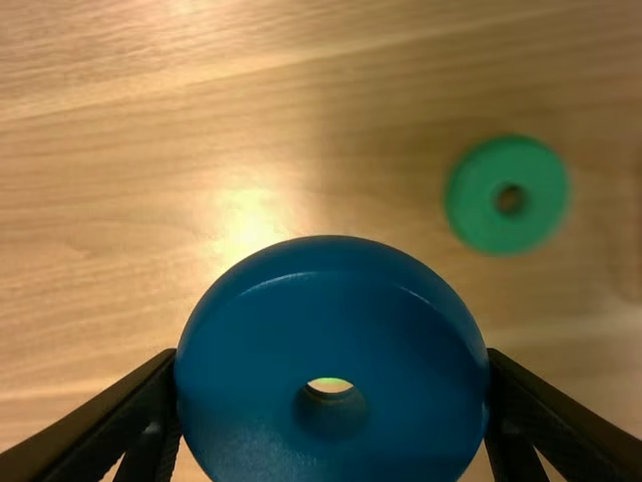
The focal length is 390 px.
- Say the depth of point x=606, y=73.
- Maybe 0.180 m.
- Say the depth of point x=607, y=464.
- Maybe 0.051 m.
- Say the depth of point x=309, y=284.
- Maybe 0.073 m.
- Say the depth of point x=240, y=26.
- Maybe 0.182 m.
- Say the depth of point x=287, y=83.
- Maybe 0.188 m.
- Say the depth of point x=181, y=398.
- Maybe 0.079 m.
